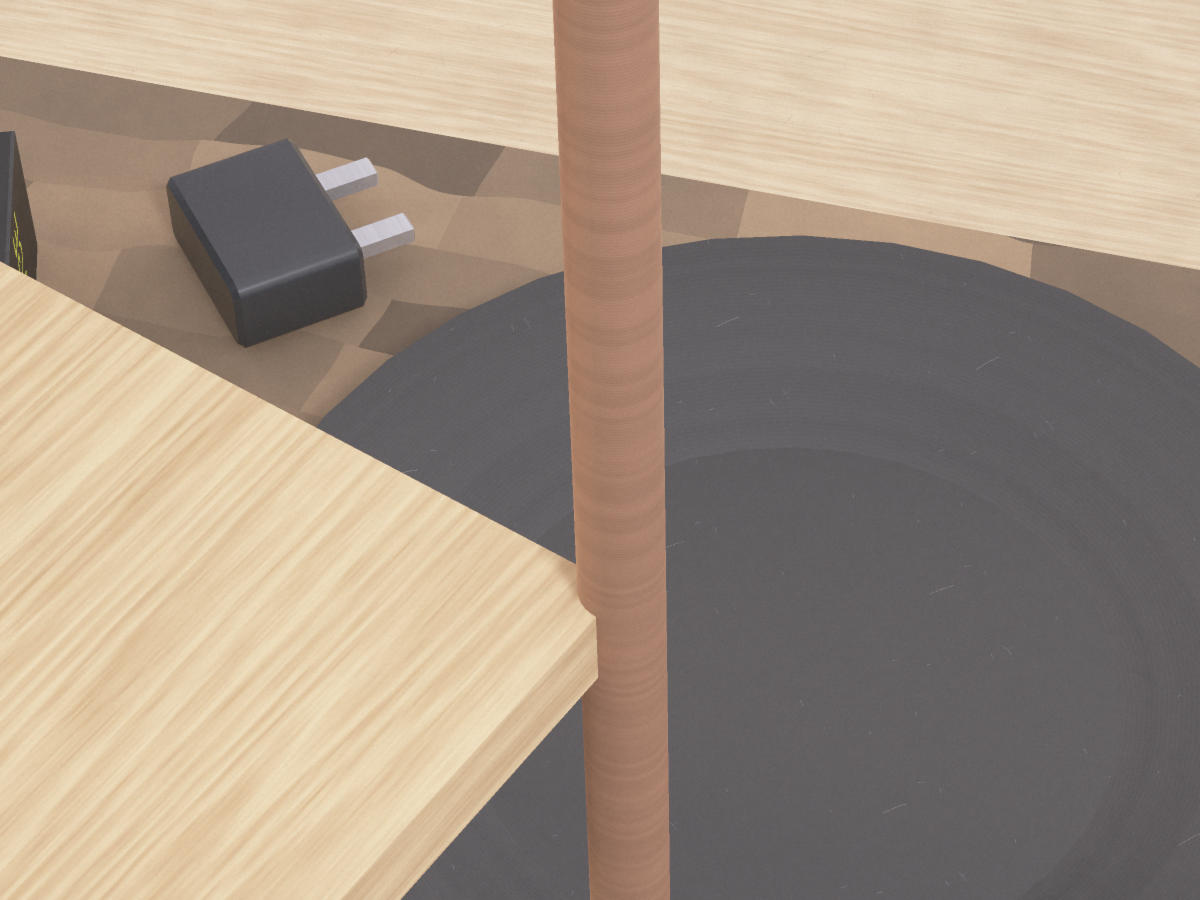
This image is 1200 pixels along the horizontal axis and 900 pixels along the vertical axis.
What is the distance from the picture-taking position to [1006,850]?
707 mm

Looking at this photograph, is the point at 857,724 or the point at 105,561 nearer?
the point at 105,561

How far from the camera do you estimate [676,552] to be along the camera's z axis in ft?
2.504

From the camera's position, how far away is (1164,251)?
169.4 centimetres

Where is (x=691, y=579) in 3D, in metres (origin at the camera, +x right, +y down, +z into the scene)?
(0.020, 0.029, 0.758)

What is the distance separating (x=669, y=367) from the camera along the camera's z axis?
0.791 metres

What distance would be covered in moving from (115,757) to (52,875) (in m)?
0.018

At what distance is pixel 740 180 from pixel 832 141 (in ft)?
0.181

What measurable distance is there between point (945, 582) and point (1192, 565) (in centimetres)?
5.4

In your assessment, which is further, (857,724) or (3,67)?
(3,67)

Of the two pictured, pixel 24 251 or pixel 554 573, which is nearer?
pixel 554 573

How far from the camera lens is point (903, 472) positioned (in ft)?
2.552

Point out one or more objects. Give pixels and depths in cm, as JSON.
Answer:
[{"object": "charger", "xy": [277, 238], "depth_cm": 80.9}]

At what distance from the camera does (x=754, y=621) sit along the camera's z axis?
0.750 metres

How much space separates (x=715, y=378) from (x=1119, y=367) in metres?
0.092

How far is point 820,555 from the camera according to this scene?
0.762m

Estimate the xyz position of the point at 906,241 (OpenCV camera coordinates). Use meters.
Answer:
(0.074, -0.051, 0.834)

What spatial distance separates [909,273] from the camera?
2.621 ft
